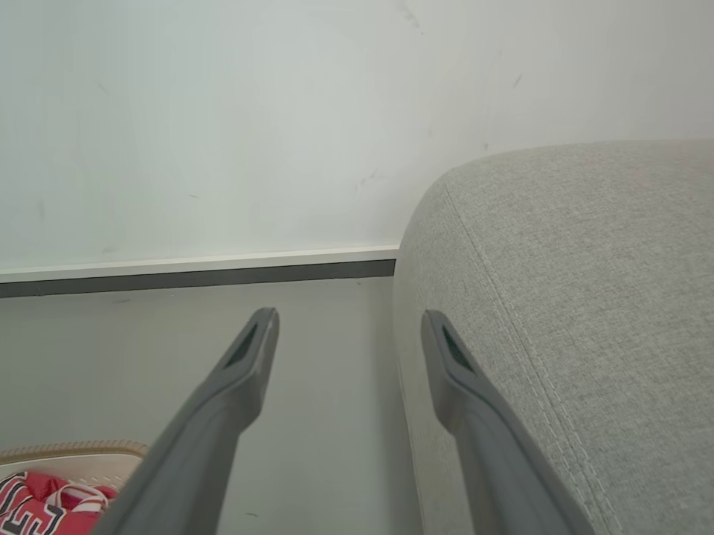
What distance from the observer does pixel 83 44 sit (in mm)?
479

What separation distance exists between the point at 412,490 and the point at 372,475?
0.05 m

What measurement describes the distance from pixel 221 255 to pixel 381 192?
32.5cm

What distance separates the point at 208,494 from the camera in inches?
2.47

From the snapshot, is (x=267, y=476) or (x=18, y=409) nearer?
(x=267, y=476)

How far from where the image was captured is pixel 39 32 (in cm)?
46.7

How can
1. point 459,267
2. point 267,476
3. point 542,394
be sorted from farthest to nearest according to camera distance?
point 267,476 > point 459,267 > point 542,394

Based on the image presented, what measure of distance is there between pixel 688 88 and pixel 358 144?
1.650ft

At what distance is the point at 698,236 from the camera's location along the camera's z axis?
0.20m

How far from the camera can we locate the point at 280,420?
49.9 cm

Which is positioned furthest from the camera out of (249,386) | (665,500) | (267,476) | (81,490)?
(267,476)

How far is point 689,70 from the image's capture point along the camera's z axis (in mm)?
520

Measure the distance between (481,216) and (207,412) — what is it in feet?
0.82

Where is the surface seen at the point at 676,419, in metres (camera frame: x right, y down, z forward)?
(0.125, 0.059, 0.133)

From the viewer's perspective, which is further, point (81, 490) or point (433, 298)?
point (81, 490)

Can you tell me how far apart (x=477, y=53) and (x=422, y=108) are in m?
0.10

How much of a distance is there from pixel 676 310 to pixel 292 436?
450 millimetres

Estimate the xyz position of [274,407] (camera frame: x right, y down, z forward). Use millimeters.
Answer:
(-123, 206, 516)

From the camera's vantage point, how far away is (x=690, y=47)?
0.50 meters

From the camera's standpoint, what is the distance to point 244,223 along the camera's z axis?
652 millimetres

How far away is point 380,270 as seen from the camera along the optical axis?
2.362 feet

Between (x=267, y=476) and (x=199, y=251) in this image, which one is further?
(x=199, y=251)

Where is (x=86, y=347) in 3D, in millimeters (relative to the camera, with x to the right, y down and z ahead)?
(-481, 141, 617)
